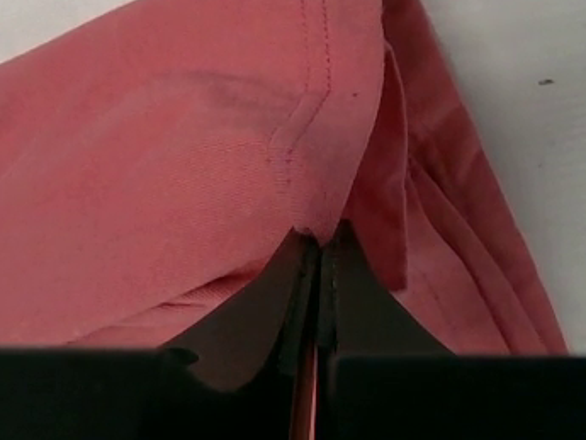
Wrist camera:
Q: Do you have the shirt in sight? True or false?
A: true
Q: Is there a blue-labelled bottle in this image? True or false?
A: false
